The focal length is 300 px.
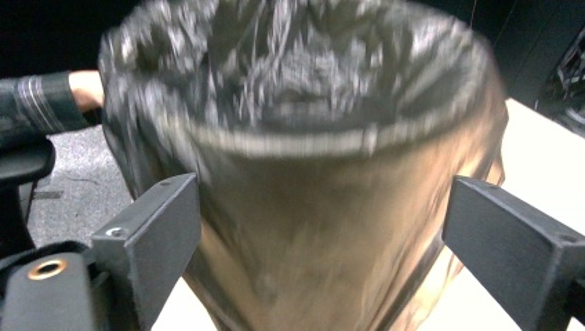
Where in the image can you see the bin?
[324, 171]

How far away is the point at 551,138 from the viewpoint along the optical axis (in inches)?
16.76

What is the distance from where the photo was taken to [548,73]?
1305 millimetres

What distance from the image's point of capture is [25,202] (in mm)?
1137

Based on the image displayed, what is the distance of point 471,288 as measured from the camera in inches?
10.55

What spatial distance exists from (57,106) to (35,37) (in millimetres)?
843

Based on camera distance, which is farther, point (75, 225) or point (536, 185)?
point (75, 225)

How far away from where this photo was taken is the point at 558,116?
66.33 inches

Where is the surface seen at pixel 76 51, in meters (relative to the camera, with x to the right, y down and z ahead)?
(-0.716, -0.378, 0.989)

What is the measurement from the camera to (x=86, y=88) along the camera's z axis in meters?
0.355

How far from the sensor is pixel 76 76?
1.177 ft

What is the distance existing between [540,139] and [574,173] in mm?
66

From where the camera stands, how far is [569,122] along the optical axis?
1652mm

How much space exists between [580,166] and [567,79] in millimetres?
1653

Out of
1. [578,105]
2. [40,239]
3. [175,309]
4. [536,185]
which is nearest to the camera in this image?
[175,309]

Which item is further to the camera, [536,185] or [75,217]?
[75,217]

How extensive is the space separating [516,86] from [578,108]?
2.206 feet

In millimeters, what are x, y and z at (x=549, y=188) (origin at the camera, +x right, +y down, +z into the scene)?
(310, 28, 358)
